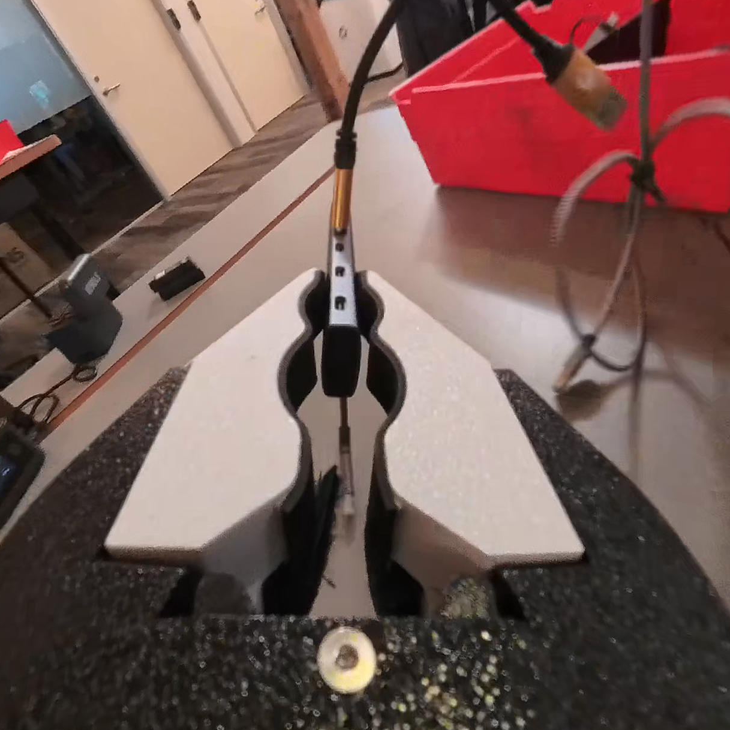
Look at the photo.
Prompt: What's the camera depth reading for the spot at x=695, y=206? (Unit: mm)
Response: It's 316 millimetres away.

Prompt: What's the depth of the spot at x=284, y=539 in this frame? (Unit: mm)
Response: The depth is 74 millimetres.

Prompt: Which lies at the greater depth: the spot at x=109, y=233 or the spot at x=376, y=312?
Response: That's the spot at x=109, y=233.

Prompt: Check: the spot at x=537, y=474 nearer than 33 millimetres to camera? Answer yes or no.
Response: No

Prompt: Which lies at the greater depth: the spot at x=451, y=604 or the spot at x=321, y=172?
Response: The spot at x=321, y=172 sits farther back.

Prompt: In the actual world, the spot at x=451, y=604 is how far from the spot at x=537, y=474? (Unit: mm)
Response: Approximately 26 millimetres.

